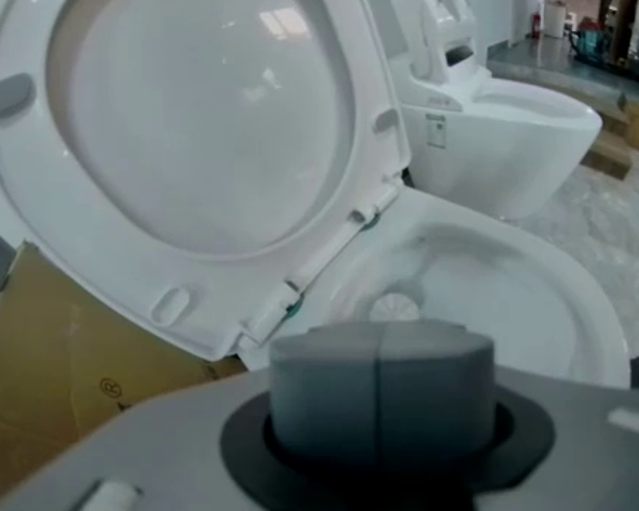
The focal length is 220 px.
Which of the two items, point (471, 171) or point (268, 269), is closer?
point (268, 269)

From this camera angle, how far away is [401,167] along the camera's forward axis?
28.8 cm

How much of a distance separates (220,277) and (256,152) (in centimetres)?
11.7

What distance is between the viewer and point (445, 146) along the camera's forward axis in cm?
52.6

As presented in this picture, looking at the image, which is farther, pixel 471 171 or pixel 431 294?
pixel 471 171

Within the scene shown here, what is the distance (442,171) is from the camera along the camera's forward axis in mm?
610

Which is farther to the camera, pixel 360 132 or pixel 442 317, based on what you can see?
pixel 442 317

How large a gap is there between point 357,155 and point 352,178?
0.029m

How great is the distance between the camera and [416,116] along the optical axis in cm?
52.1

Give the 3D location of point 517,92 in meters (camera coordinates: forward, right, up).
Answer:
(0.460, 0.639, 0.569)

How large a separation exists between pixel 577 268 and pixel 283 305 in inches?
14.30

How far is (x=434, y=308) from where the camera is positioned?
362 millimetres

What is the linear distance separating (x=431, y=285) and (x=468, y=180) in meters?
0.445

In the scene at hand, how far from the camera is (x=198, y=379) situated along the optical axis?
0.451 metres

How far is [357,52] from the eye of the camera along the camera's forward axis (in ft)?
0.612

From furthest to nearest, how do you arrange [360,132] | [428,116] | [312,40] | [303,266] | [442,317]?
[428,116] → [442,317] → [303,266] → [360,132] → [312,40]

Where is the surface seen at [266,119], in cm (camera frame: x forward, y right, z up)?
(19.0, -5.3, 12.2)

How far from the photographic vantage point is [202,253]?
7.62 inches

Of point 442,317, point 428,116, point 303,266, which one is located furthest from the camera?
point 428,116

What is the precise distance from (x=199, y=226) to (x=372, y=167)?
206mm

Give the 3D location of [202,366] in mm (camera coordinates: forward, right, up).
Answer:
(513, -290, -263)

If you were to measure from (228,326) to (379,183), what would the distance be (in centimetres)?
25.5

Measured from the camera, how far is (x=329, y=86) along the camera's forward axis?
0.202 metres
